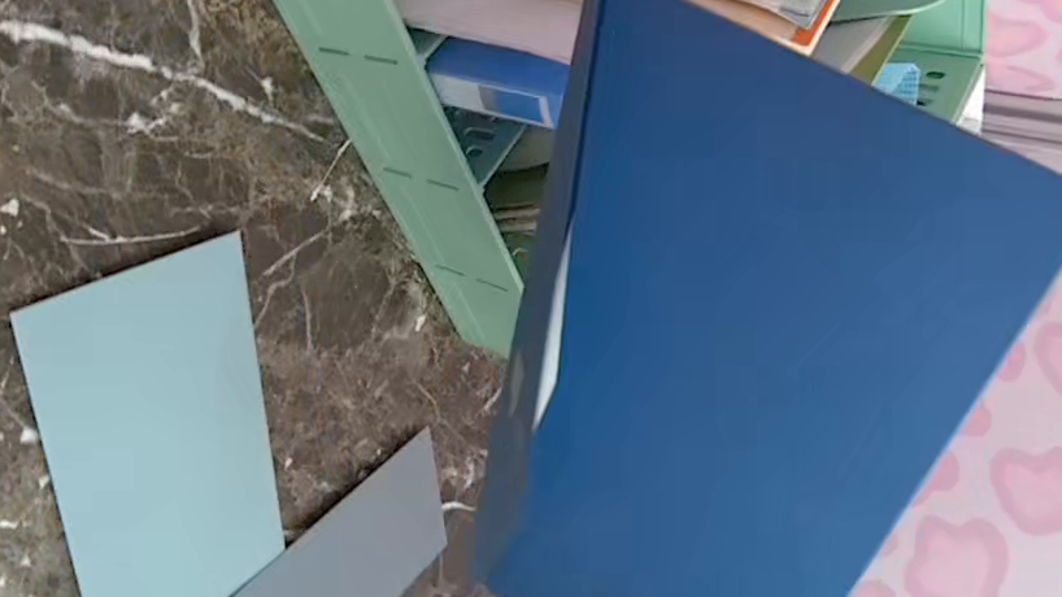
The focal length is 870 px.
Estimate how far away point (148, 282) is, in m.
0.416
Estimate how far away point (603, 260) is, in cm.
24.6
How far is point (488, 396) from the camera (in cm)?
65.9
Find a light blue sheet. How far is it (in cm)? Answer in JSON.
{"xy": [136, 352], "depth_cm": 41.9}
